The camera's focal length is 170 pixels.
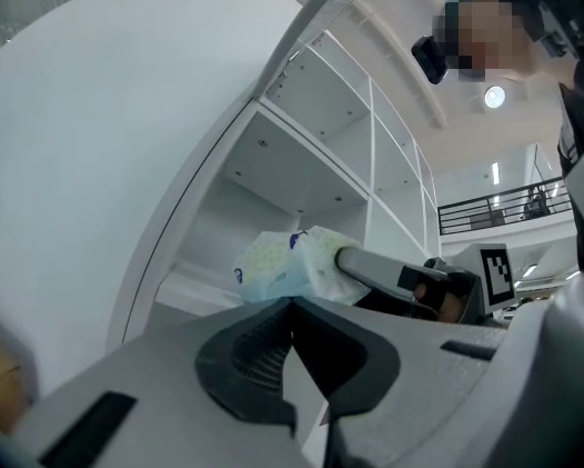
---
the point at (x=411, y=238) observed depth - 430 millimetres
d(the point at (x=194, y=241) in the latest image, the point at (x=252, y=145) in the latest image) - 244 millimetres
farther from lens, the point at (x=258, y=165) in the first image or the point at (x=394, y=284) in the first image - The point at (x=258, y=165) in the first image
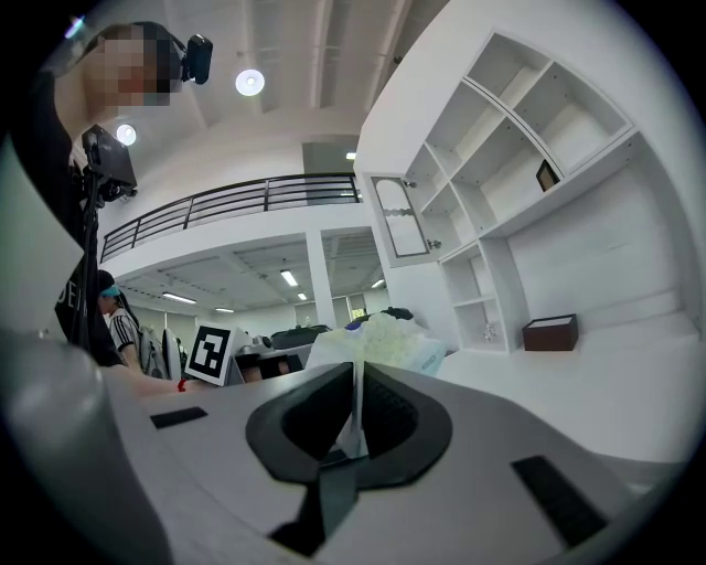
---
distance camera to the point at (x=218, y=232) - 1980 millimetres
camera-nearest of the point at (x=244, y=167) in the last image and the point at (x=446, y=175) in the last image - The point at (x=446, y=175) in the last image
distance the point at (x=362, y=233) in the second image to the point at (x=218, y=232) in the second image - 2189 millimetres
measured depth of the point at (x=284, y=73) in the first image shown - 209 millimetres
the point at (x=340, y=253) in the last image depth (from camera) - 3452 millimetres
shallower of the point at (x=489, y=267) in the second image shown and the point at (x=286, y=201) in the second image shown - The point at (x=489, y=267) in the second image shown
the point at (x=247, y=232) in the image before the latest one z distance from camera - 409 millimetres
